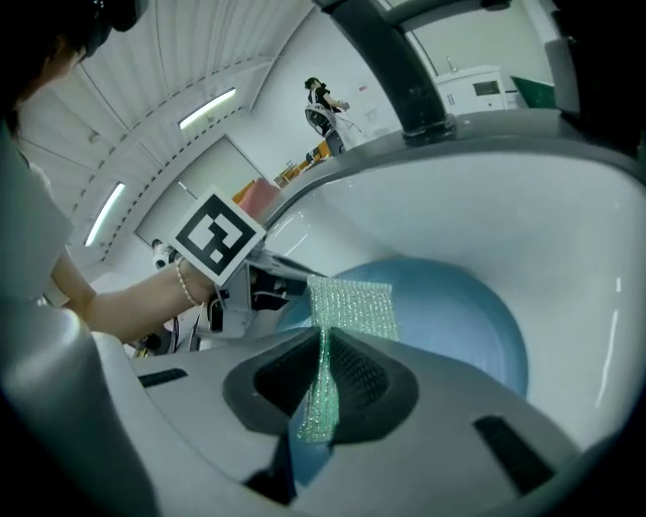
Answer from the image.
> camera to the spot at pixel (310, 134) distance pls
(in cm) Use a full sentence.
Looking through the camera, the spot at pixel (310, 134) is about 293.7 cm away.
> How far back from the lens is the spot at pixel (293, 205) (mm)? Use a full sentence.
The spot at pixel (293, 205) is at a depth of 279 mm.
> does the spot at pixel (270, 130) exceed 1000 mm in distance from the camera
Yep
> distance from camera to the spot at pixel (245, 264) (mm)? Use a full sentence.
The camera is separated from the spot at pixel (245, 264) by 132 mm.
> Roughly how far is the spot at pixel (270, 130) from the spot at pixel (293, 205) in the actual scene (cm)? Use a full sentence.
The segment joining the spot at pixel (270, 130) and the spot at pixel (293, 205) has a length of 472.4 cm.
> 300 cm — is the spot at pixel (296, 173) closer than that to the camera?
Nope
